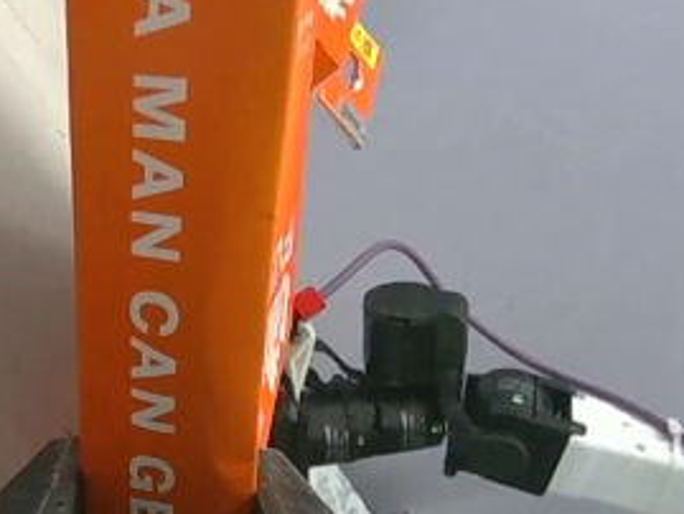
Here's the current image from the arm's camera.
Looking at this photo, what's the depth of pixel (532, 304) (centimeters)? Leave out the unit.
100.6
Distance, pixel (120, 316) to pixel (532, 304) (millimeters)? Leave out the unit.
915
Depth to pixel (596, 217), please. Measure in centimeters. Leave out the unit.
96.6
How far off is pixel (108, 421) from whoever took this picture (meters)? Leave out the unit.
0.122
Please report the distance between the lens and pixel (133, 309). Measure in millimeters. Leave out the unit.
115
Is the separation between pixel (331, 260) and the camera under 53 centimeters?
no
